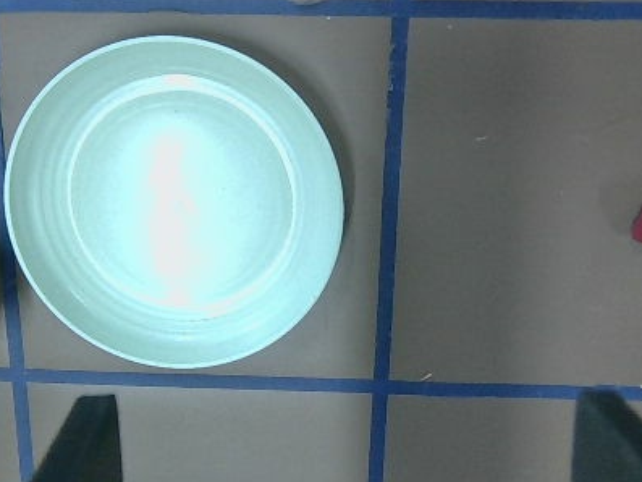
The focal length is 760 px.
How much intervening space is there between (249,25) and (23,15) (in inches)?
5.18

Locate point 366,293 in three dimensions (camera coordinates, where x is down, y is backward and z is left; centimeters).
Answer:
(3.3, -47.7, -2.8)

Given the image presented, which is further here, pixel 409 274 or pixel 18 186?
pixel 409 274

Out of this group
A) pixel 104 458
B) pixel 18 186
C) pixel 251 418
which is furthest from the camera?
pixel 251 418

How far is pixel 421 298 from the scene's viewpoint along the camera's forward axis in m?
0.48

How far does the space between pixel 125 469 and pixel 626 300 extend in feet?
1.14

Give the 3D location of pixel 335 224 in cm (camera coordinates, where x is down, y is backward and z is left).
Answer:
(-1.0, -44.1, -0.8)

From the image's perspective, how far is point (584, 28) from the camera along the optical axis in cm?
43.0

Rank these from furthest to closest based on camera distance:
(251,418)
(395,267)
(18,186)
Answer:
(251,418), (395,267), (18,186)

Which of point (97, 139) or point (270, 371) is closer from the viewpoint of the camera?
point (97, 139)

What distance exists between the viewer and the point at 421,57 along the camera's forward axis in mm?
435

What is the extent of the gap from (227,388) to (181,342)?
52 millimetres

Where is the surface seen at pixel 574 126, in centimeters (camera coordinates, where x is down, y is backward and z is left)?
(-6.7, -44.6, -14.8)

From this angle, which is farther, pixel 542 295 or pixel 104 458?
pixel 542 295

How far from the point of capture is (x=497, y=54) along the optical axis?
43.4 centimetres

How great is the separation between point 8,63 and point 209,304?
0.19 m

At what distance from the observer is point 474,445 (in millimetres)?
509

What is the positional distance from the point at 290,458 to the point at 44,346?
7.05 inches

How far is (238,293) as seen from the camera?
18.37 inches

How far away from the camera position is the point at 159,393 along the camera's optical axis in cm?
49.9

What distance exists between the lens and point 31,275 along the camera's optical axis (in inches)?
17.50

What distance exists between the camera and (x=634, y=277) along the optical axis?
474 mm

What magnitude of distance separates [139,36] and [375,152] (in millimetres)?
154
